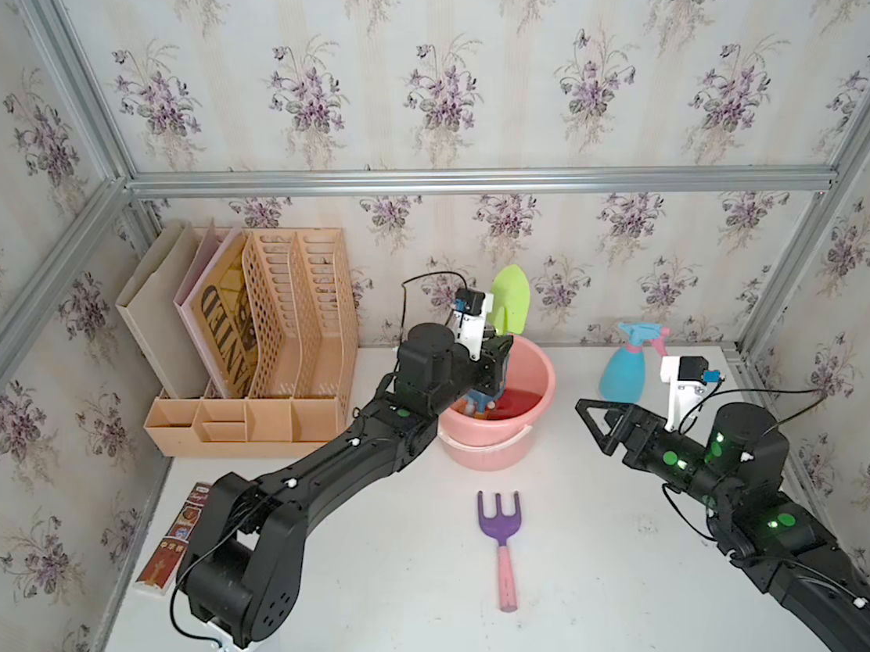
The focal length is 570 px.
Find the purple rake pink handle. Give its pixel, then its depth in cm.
(502, 524), 95.4 cm
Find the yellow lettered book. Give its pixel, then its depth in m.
(217, 309), 0.949 m
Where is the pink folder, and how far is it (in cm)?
(213, 248), 95.0 cm
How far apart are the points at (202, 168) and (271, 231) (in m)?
0.147
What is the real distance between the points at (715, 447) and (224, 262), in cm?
81.1
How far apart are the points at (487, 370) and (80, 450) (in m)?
0.648
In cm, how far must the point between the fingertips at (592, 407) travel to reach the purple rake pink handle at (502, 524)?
31.2
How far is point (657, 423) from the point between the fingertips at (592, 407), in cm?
11.2
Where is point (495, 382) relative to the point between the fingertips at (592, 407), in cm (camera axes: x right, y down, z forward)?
-12.2, -3.3, 3.8
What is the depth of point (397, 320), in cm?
122.8
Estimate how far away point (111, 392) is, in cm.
95.6
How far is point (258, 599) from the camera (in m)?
0.483
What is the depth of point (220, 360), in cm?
97.3
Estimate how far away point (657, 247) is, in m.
1.108
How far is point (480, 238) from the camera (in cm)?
109.1
